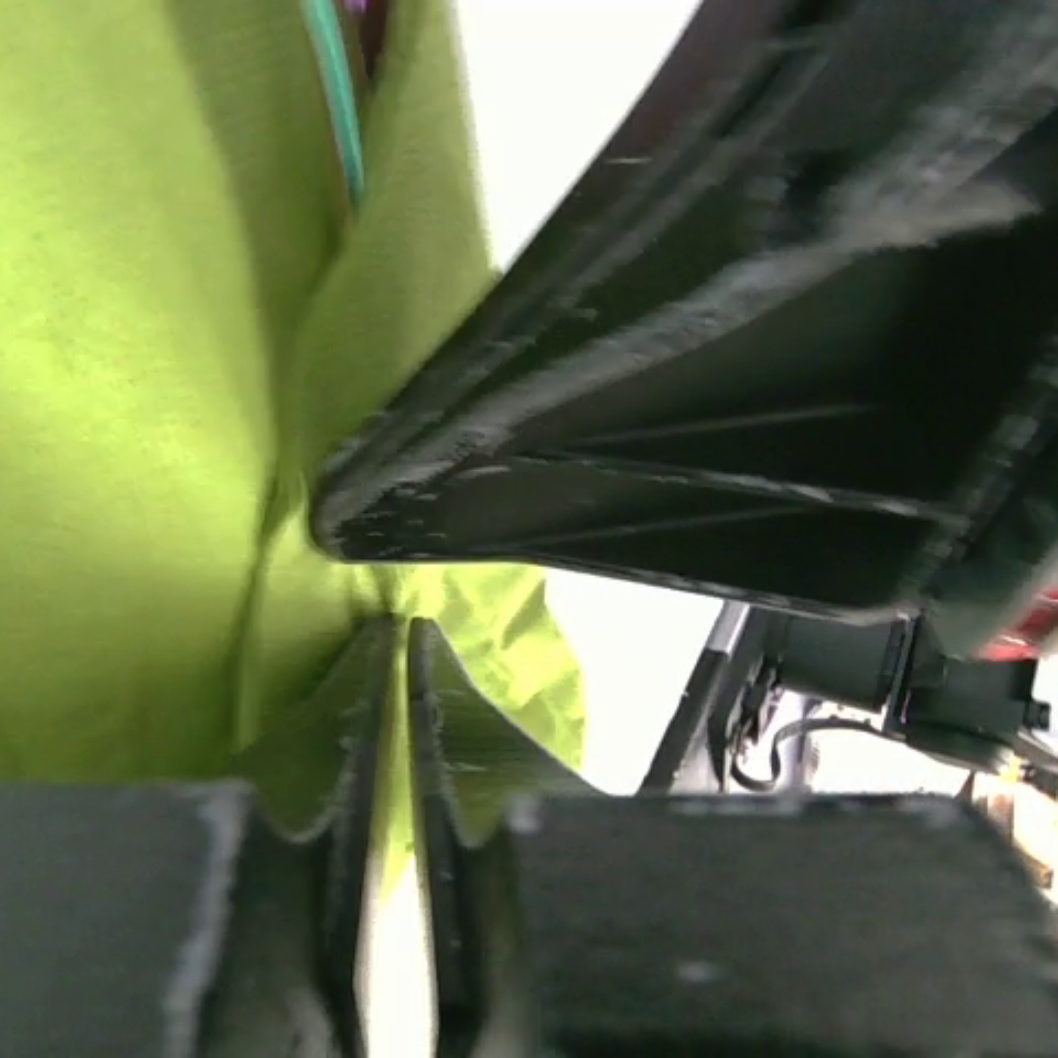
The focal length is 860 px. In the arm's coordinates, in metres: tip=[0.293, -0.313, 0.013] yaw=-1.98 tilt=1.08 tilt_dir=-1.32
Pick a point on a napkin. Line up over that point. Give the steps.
Napkin: pixel (45, 444)
Going straight down, the gripper lands at: (381, 634)
Offset right in the image ≈ -0.058 m
Offset up in the image ≈ 0.044 m
Image right, in the arm's axes = (cos(yaw), sin(yaw)) = (cos(-1.98), sin(-1.98)) = (-0.398, -0.917)
Image up, in the arm's axes = (-sin(yaw), cos(yaw)) = (0.917, -0.398)
Move = offset right × image right + offset up × image up = -0.058 × (-0.398, -0.917) + 0.044 × (0.917, -0.398) = (0.063, 0.036) m
New position = tip + move = (0.293, -0.313) + (0.063, 0.036) = (0.356, -0.277) m
Length of the move = √(0.063² + 0.036²) = 0.073 m
Already lined up (within 0.02 m)? 0.073 ≥ 0.02, so no
